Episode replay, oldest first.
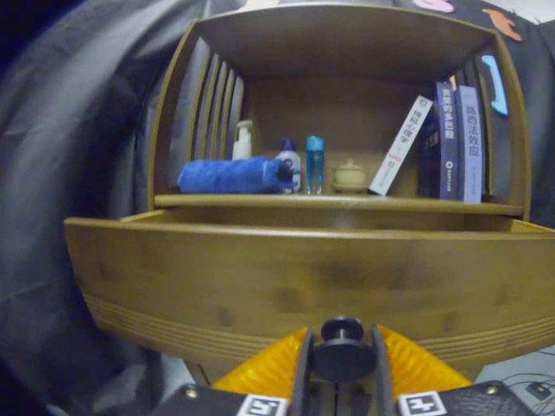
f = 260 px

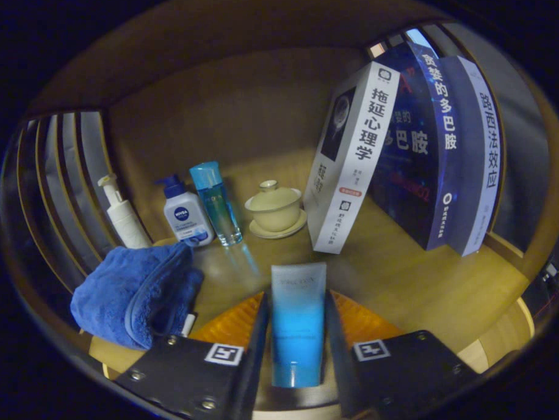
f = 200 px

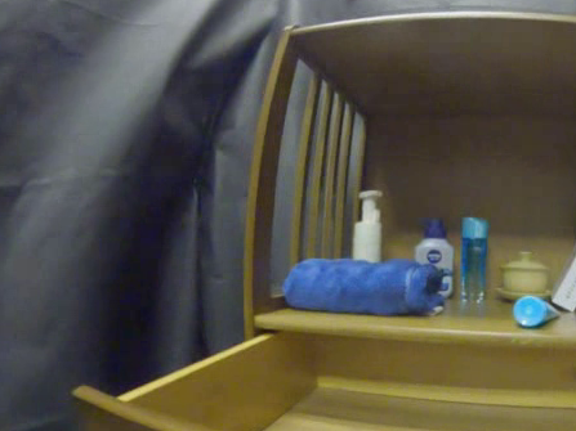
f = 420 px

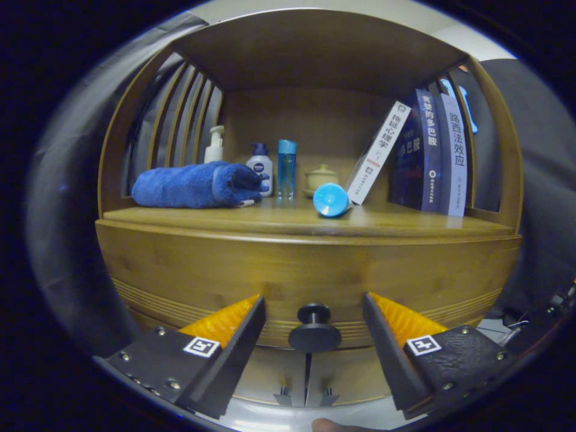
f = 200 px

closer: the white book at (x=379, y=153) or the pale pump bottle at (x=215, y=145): The white book
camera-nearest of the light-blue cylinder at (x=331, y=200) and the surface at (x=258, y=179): The light-blue cylinder at (x=331, y=200)
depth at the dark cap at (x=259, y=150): 41.0 centimeters
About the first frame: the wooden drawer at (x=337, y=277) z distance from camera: 13.8 centimeters
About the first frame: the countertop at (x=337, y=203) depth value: 29.9 centimeters
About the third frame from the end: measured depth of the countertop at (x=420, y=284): 14.3 centimeters
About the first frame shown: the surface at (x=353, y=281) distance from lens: 13.6 centimeters
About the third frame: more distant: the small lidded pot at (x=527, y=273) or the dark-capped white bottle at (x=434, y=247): The dark-capped white bottle
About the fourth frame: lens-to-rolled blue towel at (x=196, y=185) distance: 20.4 centimeters
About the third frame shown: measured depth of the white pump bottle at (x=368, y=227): 63.6 centimeters
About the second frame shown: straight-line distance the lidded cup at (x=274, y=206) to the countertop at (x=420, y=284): 19.7 centimeters
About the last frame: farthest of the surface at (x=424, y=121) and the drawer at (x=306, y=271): The surface at (x=424, y=121)
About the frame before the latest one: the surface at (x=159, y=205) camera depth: 81.1 centimeters
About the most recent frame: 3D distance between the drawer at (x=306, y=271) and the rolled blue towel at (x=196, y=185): 16.0 centimeters
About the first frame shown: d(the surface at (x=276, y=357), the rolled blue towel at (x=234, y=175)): 30.8 centimeters
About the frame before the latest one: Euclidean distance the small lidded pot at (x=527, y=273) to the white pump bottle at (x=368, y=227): 24.9 centimeters
